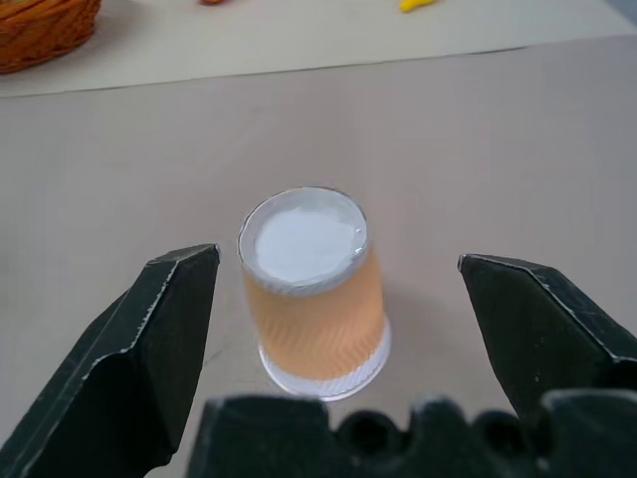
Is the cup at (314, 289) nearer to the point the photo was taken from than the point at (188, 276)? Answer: No.
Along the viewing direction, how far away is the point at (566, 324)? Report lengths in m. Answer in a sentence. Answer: In this image, the depth of the point at (566, 324) is roughly 0.065m.
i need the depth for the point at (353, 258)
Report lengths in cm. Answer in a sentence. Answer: The camera sees the point at (353, 258) at a depth of 15.1cm.
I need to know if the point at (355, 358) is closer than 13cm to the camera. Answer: No.
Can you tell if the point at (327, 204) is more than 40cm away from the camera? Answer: No.
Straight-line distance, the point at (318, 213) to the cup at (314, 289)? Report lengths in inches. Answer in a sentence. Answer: The segment joining the point at (318, 213) and the cup at (314, 289) has a length of 1.4in.
